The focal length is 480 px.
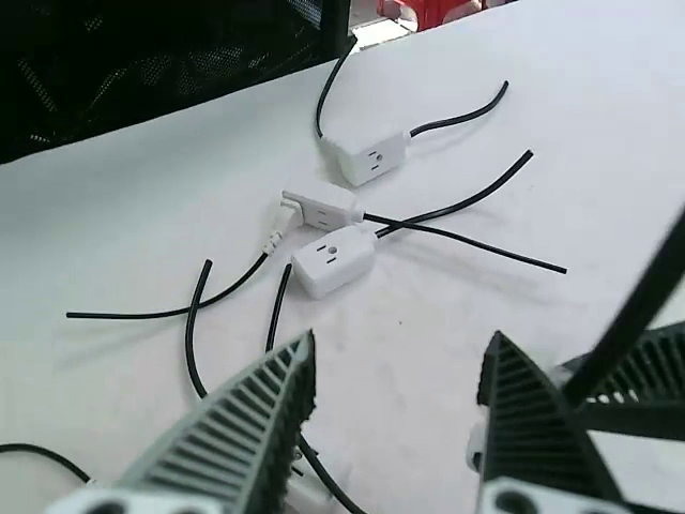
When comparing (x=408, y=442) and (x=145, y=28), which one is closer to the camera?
(x=408, y=442)

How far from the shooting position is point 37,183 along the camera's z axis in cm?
40.6

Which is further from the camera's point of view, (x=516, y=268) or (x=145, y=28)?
(x=145, y=28)

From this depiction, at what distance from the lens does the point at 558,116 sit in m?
0.40

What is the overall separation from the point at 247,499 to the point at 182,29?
23.74 inches

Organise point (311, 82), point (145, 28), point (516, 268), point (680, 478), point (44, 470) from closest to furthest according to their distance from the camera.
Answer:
1. point (680, 478)
2. point (44, 470)
3. point (516, 268)
4. point (311, 82)
5. point (145, 28)

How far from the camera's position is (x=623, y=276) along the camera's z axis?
0.985ft

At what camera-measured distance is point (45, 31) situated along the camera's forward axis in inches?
19.71

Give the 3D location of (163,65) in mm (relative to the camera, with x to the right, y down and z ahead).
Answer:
(-218, -232, 585)

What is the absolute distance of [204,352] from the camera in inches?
11.55

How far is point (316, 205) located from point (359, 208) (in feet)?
0.10

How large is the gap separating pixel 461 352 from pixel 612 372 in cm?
17.0

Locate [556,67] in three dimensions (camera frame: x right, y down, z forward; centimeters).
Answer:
(19.0, -17.0, 43.5)

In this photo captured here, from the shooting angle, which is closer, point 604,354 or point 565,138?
point 604,354

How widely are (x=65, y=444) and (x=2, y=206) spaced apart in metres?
0.23

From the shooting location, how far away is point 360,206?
334 millimetres

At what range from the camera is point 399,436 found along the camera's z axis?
254 millimetres

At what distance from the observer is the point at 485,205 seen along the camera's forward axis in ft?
1.13

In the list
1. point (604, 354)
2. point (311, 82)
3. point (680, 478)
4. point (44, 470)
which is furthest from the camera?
point (311, 82)

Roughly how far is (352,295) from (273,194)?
113 millimetres

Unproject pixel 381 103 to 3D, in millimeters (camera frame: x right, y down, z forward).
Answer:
(33, -137, 428)

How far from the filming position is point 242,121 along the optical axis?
0.43m

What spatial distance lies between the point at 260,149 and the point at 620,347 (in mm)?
345
